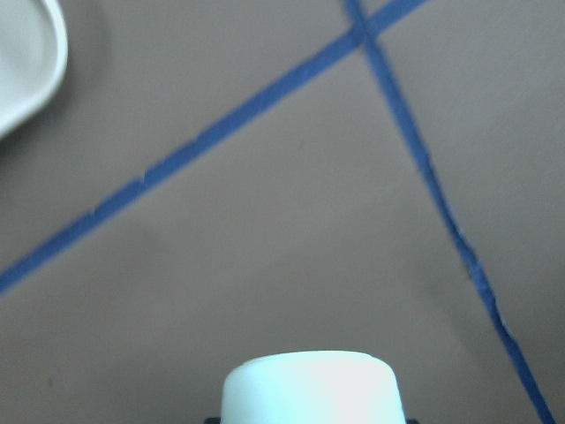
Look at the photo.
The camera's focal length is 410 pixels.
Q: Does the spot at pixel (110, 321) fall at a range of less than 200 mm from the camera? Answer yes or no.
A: no
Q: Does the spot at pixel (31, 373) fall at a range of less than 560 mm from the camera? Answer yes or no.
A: yes
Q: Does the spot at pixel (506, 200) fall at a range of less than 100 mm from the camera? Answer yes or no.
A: no
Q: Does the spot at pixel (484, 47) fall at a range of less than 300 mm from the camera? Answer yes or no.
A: yes
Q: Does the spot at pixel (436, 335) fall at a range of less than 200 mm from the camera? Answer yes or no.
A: no
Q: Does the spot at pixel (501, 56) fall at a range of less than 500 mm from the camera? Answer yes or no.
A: yes
